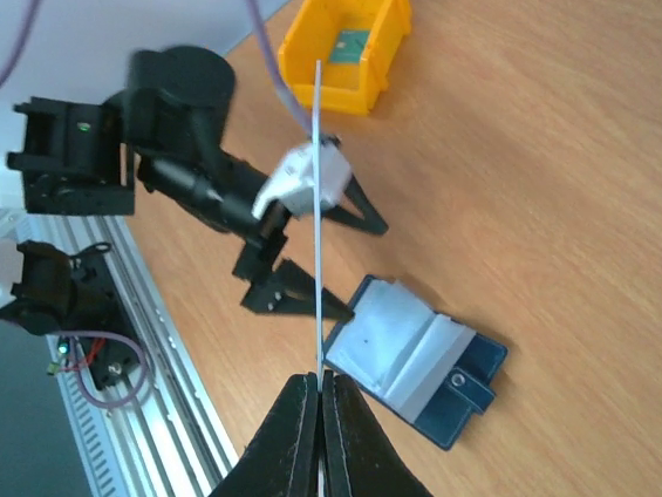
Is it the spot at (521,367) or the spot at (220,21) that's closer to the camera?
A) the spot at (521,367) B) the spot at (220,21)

A

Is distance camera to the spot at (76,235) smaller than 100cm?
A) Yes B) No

A

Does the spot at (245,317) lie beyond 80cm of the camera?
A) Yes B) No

B

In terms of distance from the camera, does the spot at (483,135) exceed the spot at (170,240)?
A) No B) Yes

A

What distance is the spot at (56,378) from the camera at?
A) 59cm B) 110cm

A

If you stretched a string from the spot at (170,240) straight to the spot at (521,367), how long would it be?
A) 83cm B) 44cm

B

